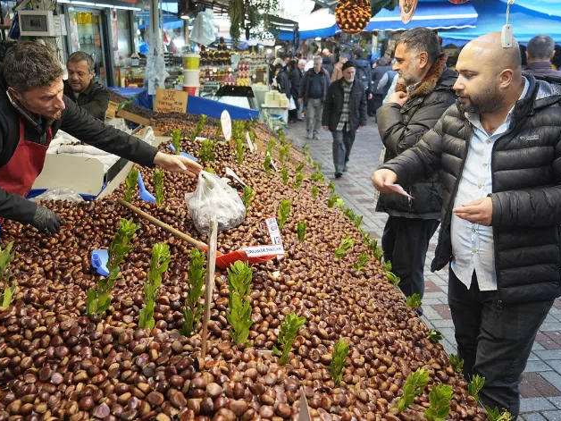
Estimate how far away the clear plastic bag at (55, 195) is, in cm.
301.8
